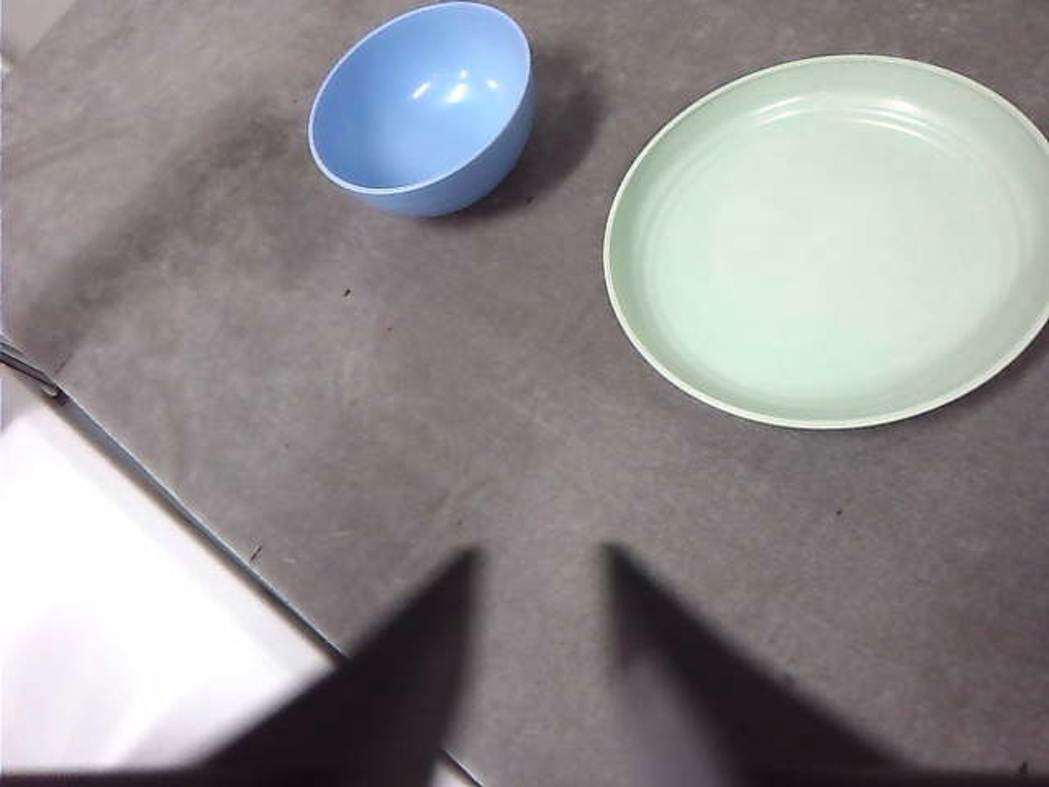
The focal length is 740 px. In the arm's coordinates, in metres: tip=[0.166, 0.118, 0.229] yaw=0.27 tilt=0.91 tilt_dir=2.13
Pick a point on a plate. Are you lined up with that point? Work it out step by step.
Plate: at (831, 238)
Going straight down, the gripper lands at: (712, 696)
Error right in the image ≈ 0.078 m
Error up in the image ≈ 0.204 m
Image right, in the arm's axes = (cos(yaw), sin(yaw)) = (cos(0.27), sin(0.27)) = (0.964, 0.267)
Image up, in the arm's axes = (-sin(yaw), cos(yaw)) = (-0.267, 0.964)
Move = error right * image right + error up * image up = 0.078 * (0.964, 0.267) + 0.204 * (-0.267, 0.964) = (0.021, 0.217) m
New position = tip + move = (0.166, 0.118) + (0.021, 0.217) = (0.187, 0.335) m
Length of the move = sqrt(0.021^2 + 0.217^2) = 0.218 m
Lined up (within 0.02 m)? 0.218 >= 0.02, so no
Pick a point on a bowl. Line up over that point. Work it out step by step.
Bowl: at (423, 107)
Going straight down, the gripper lands at: (712, 696)
Error right in the image ≈ -0.139 m
Error up in the image ≈ 0.345 m
Image right, in the arm's axes = (cos(yaw), sin(yaw)) = (cos(0.27), sin(0.27)) = (0.964, 0.267)
Image up, in the arm's axes = (-sin(yaw), cos(yaw)) = (-0.267, 0.964)
Move = error right * image right + error up * image up = -0.139 * (0.964, 0.267) + 0.345 * (-0.267, 0.964) = (-0.226, 0.295) m
New position = tip + move = (0.166, 0.118) + (-0.226, 0.295) = (-0.060, 0.413) m
Length of the move = sqrt((-0.226)^2 + 0.295^2) = 0.372 m
Already lined up (within 0.02 m)? 0.372 >= 0.02, so no
